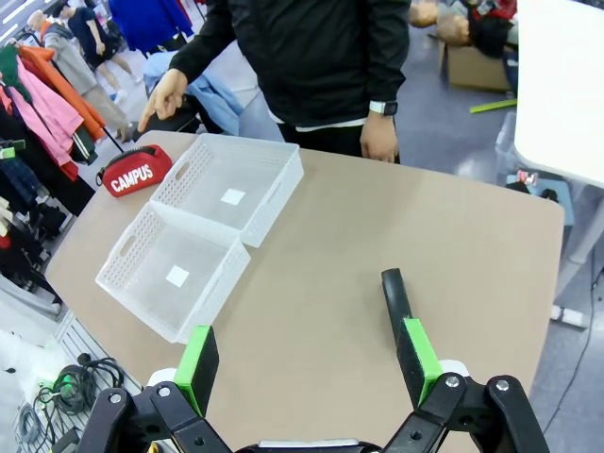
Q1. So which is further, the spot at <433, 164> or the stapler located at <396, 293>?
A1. the spot at <433, 164>

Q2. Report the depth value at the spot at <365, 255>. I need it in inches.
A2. 22.0 in

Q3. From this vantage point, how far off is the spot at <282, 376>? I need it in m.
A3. 0.492 m

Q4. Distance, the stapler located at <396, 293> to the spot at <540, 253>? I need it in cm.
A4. 25.6 cm

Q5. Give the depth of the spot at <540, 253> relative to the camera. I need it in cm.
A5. 45.4 cm

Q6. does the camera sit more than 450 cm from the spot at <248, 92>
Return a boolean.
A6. false

